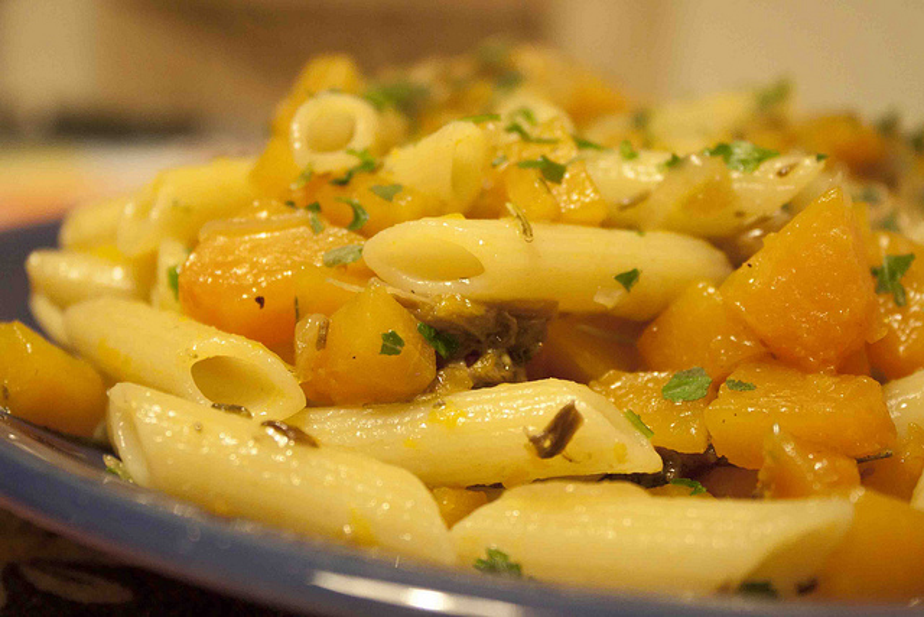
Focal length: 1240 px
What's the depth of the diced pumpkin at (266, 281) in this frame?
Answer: Approximately 17.6 cm
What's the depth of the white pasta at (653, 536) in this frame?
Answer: Approximately 14.6 cm
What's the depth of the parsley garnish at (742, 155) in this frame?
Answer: Approximately 19.4 cm
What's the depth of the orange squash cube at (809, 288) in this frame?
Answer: Approximately 16.8 cm
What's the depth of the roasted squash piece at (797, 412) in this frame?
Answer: Approximately 15.7 cm
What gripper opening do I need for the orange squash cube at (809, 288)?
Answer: Approximately 2.4 cm
